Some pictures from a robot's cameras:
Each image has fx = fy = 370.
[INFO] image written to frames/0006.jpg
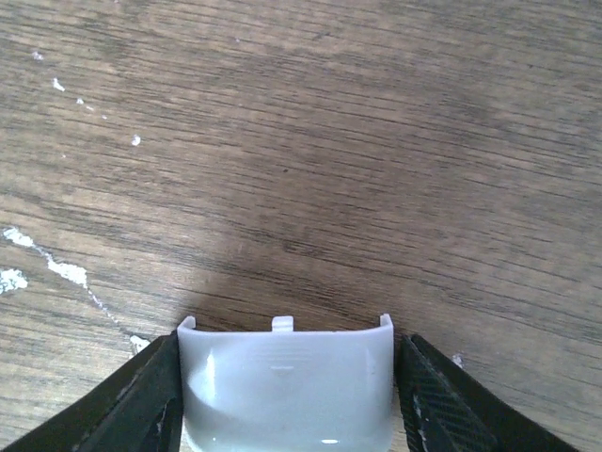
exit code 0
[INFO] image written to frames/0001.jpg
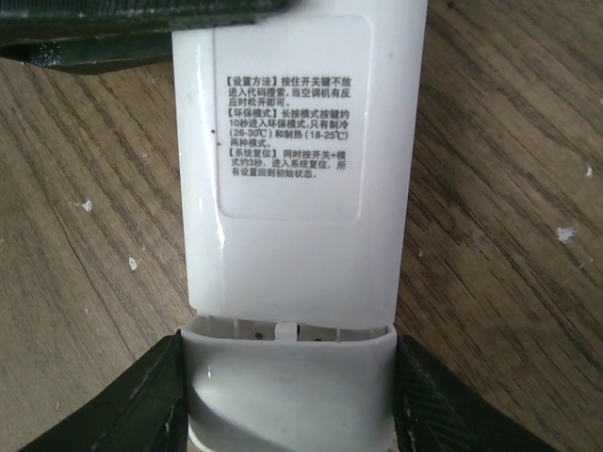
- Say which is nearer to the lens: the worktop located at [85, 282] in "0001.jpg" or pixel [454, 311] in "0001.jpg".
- Pixel [454, 311] in "0001.jpg"
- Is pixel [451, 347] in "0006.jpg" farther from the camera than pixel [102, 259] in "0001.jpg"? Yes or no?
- No
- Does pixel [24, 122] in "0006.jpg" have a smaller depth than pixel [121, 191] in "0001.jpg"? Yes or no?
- Yes
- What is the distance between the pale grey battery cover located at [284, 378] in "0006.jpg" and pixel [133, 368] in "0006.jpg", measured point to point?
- Roughly 32 mm
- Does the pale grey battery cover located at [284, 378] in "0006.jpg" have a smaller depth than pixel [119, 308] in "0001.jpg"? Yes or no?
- Yes
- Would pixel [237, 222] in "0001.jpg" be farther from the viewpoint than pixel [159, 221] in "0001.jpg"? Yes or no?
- No
